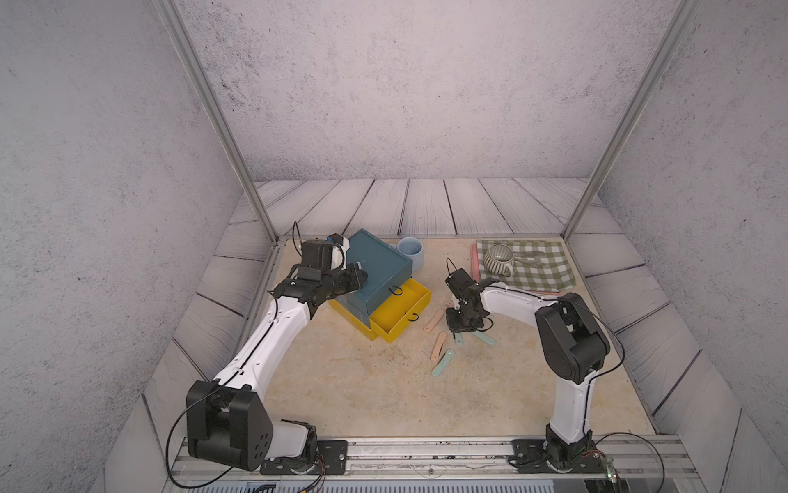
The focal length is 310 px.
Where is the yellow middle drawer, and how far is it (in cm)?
(398, 316), 84.3 cm
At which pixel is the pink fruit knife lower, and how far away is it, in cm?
(440, 339), 94.1 cm
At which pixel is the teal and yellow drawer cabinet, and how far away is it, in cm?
(382, 307), 86.7 cm
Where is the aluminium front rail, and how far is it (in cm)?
(493, 461), 74.6 cm
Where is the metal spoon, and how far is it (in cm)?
(537, 259), 115.3 cm
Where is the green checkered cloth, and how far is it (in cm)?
(540, 265), 111.2 cm
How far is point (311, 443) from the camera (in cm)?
65.8
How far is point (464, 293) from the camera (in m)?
0.752
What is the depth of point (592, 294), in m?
1.107
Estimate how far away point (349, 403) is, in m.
0.835
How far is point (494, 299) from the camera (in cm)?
66.9
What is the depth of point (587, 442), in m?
0.651
